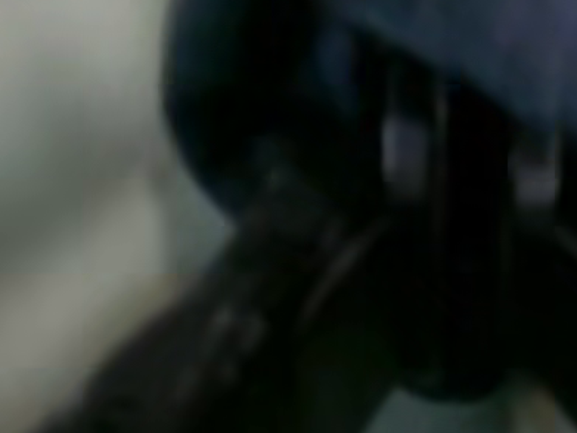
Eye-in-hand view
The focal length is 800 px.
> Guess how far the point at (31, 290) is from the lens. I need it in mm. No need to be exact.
107 millimeters
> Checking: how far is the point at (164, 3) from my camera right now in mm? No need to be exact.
101 millimeters
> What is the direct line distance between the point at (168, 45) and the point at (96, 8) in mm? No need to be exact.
9 millimeters
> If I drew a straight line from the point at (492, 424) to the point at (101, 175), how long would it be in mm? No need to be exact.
64 millimeters
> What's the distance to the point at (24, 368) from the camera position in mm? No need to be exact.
108 millimeters
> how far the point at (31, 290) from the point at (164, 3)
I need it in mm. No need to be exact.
38 millimeters
